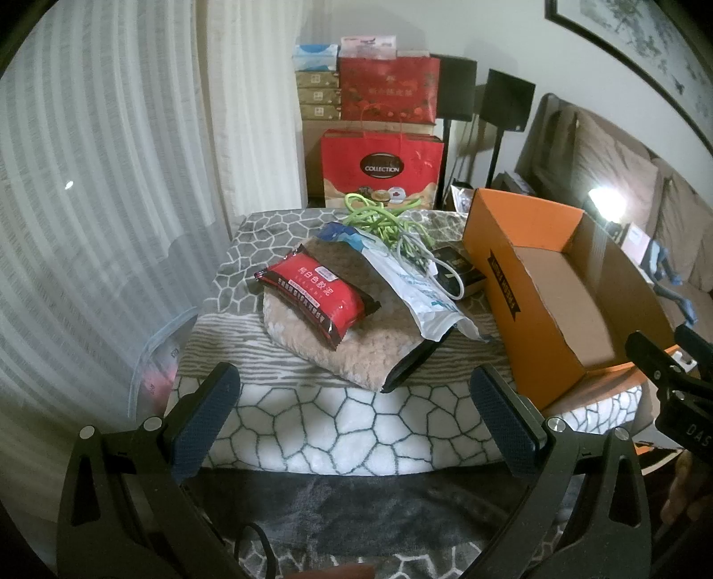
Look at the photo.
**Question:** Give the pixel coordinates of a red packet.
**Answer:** <319, 296>

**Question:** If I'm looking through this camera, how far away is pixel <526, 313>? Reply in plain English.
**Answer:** In camera coordinates, pixel <526, 313> has a depth of 0.224 m.

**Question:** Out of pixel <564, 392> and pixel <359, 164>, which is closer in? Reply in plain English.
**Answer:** Of pixel <564, 392> and pixel <359, 164>, the one in front from the camera's view is pixel <564, 392>.

